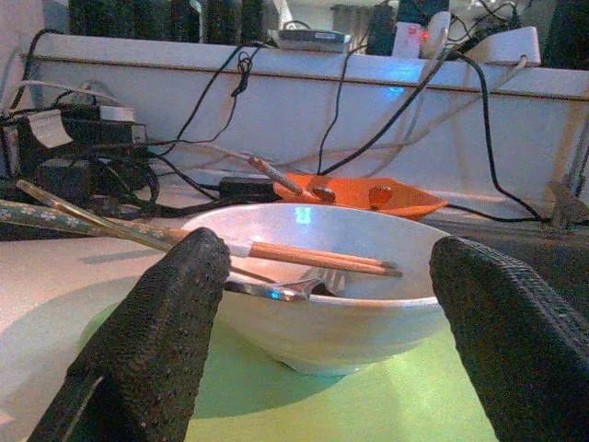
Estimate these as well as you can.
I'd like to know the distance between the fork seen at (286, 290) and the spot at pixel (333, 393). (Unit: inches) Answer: Roughly 3in
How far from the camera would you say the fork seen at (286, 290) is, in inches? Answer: Roughly 5in
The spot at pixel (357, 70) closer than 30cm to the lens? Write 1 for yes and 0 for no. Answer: 0
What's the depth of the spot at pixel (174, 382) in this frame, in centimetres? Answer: Roughly 7cm
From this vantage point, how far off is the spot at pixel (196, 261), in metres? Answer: Roughly 0.08m
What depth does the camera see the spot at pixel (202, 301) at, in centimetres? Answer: Roughly 8cm
